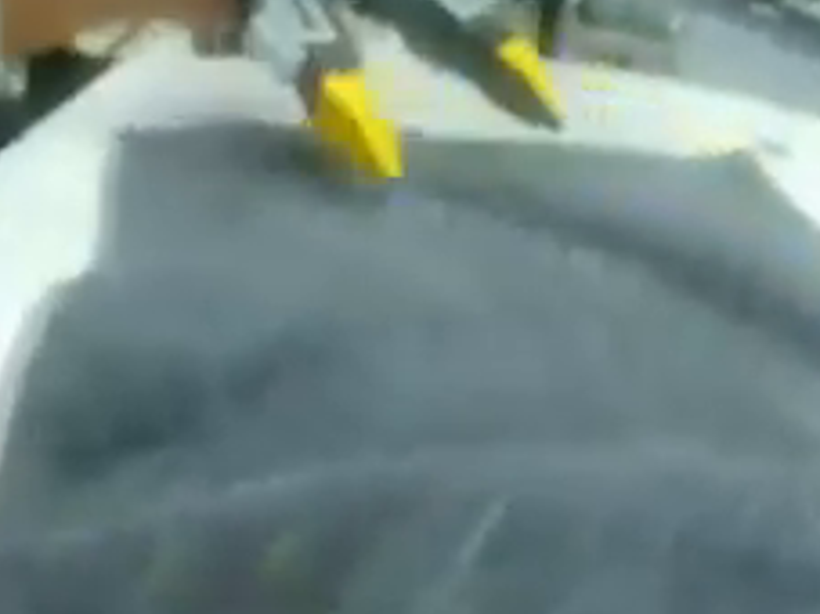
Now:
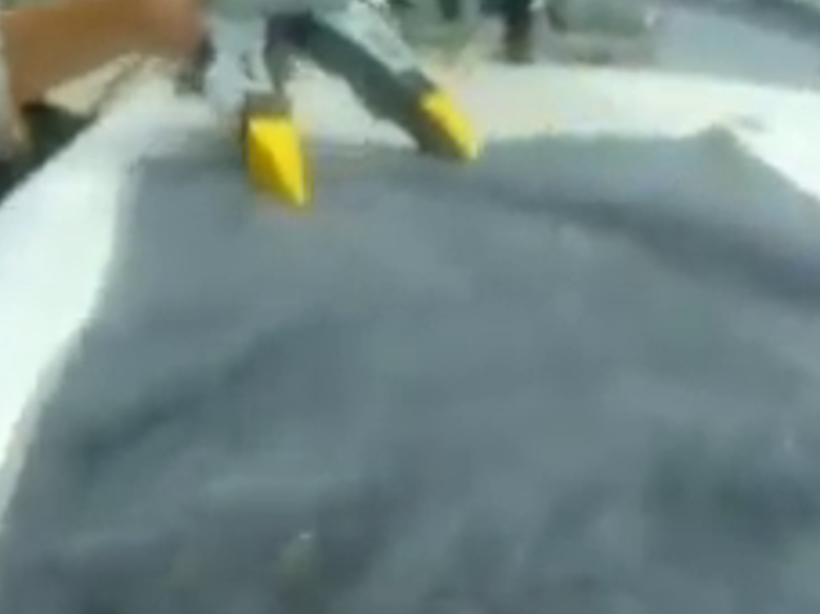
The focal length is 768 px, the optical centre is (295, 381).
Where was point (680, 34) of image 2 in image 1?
[705, 43]
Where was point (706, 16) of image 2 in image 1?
[734, 28]
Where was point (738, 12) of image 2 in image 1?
[767, 29]
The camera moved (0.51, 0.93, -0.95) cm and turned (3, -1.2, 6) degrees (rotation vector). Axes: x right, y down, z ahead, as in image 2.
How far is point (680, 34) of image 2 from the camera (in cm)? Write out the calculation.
Match in image 1: (705, 43)
Lens distortion: too large to triangulate
Depth ≈ 209.6 cm
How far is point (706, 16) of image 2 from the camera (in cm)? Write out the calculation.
Match in image 1: (734, 28)
Lens distortion: too large to triangulate
Depth ≈ 197.5 cm
